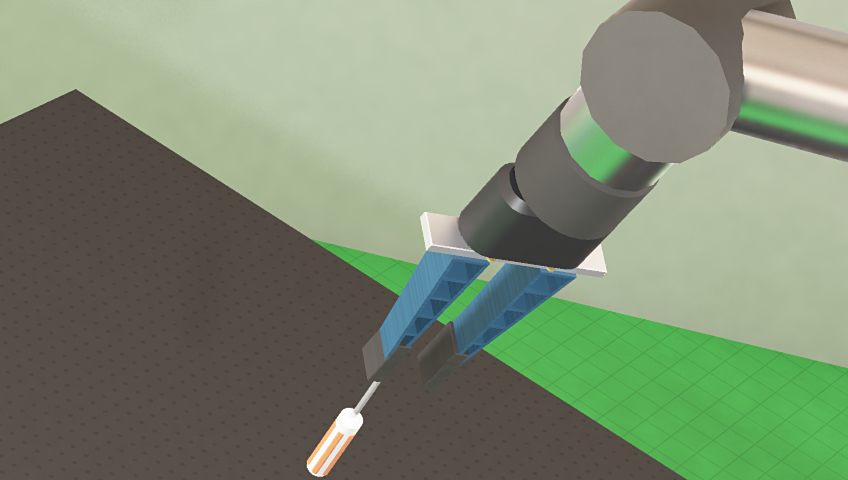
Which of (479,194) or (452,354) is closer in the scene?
(479,194)

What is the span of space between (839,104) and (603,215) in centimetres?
14.6

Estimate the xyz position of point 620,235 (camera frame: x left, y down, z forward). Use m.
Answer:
(-0.252, -0.006, 4.024)

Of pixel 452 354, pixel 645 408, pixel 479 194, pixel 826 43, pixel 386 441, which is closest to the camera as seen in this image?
pixel 826 43

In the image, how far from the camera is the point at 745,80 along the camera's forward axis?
4.536 ft

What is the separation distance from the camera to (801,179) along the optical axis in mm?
3959

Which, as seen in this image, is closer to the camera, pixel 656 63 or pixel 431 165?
pixel 656 63

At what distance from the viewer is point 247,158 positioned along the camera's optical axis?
13.117 feet

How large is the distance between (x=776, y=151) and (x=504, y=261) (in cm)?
244.9

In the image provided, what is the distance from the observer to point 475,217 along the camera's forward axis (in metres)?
1.50

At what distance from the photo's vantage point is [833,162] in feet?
12.93

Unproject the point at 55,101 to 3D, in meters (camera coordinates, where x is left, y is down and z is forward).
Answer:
(0.287, -0.108, 2.444)

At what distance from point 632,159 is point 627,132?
0.03 m

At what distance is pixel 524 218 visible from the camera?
4.873ft

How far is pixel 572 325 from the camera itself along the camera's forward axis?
4.04 m

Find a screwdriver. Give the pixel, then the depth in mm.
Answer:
[338,437], 1661 mm

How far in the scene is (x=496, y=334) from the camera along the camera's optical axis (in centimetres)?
158.5

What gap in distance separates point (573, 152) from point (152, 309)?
0.85m
